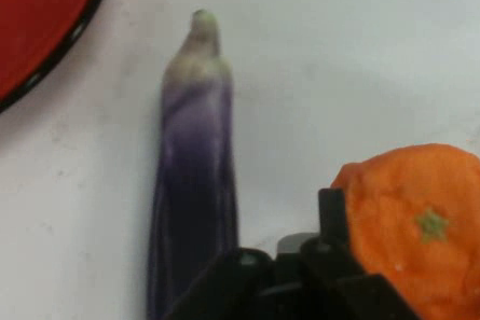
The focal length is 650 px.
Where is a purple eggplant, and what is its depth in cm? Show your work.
Pixel: (194, 227)
Endpoints: (158, 169), (233, 174)
Size in the image = sqrt((233 - 158)^2 + (174 - 169)^2) = 75 px
Physical size: about 3.0 cm
Depth = focal length * physical size / size in the image = 650 * 3.0 / 75 = 26.0 cm
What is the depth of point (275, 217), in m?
0.282
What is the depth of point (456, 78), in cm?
29.0
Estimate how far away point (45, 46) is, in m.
0.271
